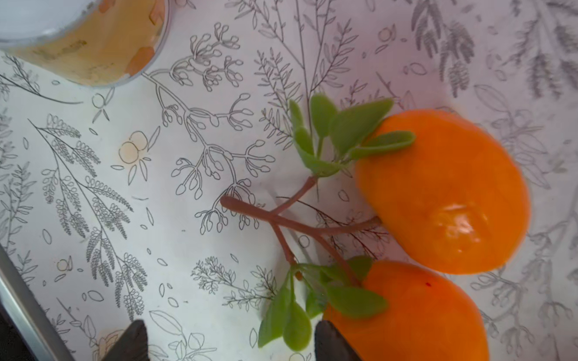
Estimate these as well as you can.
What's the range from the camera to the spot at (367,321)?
0.124 m.
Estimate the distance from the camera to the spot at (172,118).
0.141 m.
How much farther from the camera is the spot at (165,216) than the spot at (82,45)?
0.056 m.
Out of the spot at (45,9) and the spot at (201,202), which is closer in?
The spot at (45,9).
